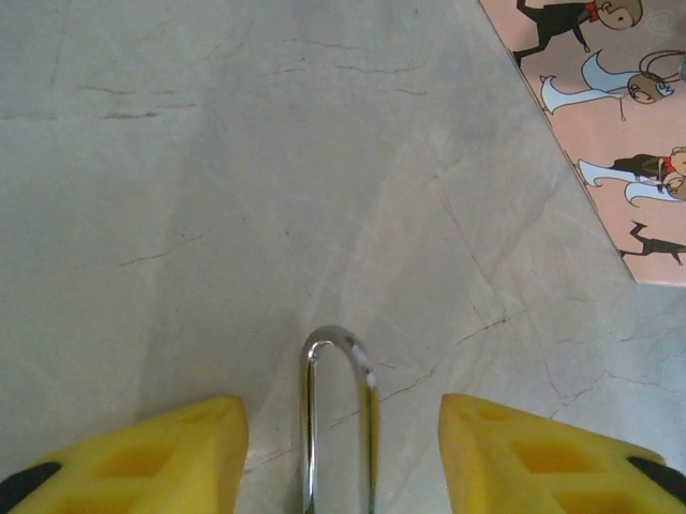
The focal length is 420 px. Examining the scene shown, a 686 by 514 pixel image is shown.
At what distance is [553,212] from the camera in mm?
157

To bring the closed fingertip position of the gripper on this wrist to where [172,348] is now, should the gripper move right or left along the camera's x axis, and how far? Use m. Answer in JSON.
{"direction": "left", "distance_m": 0.034}

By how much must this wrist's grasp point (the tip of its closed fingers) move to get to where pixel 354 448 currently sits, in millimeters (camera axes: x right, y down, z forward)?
(4, 16, 20)

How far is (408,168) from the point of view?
0.117 meters

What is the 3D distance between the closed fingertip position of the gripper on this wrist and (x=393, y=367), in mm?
30

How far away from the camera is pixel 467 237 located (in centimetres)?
13.2

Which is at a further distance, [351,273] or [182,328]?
[351,273]

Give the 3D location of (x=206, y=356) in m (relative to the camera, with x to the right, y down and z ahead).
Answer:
(-0.028, 0.021, 0.089)

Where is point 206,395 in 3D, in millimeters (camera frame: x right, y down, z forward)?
(-28, 29, 90)

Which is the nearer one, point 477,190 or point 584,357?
point 477,190

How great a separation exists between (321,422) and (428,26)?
0.111m

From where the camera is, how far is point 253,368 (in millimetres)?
95

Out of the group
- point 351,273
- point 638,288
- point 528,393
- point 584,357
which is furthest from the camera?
point 638,288

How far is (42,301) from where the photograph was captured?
0.073 m

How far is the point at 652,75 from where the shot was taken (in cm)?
11.7

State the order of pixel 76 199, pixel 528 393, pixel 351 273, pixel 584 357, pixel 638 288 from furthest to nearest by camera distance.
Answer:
1. pixel 638 288
2. pixel 584 357
3. pixel 528 393
4. pixel 351 273
5. pixel 76 199

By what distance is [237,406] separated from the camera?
3.43 inches

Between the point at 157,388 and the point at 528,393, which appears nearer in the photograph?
the point at 157,388

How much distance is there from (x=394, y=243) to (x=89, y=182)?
74mm

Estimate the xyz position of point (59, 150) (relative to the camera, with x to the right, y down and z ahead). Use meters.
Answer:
(-0.049, -0.019, 0.073)

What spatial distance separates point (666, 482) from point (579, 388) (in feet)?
0.439

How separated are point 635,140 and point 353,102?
97 millimetres

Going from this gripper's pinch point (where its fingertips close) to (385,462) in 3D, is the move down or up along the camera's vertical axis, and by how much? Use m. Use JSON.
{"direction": "down", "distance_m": 0.023}

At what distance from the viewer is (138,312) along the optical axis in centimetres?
8.2

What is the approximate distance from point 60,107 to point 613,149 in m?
0.160

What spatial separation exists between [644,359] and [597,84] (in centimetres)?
15.3

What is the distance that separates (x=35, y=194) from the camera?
0.235 feet
